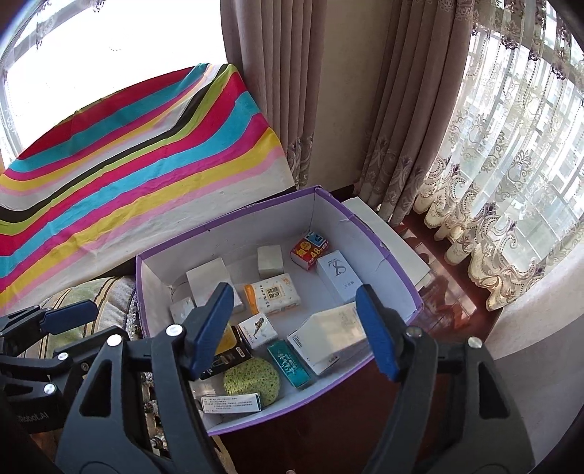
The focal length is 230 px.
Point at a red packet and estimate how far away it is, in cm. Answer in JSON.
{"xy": [310, 248], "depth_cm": 37.1}
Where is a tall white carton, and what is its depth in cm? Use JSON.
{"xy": [337, 276], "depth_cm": 33.2}
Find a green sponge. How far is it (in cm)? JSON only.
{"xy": [252, 379], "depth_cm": 24.7}
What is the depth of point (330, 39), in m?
0.506
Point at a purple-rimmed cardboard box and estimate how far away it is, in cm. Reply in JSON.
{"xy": [237, 233], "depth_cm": 33.4}
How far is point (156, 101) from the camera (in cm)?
53.7
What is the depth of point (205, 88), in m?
0.438
